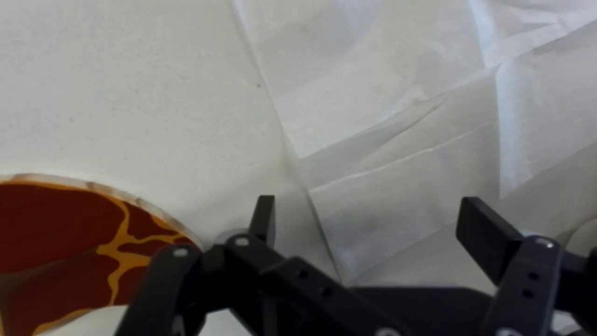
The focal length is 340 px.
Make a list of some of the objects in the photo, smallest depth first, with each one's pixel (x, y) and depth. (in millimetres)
- brown patterned plate: [70, 248]; 137 mm
- white paper napkin: [393, 113]; 180 mm

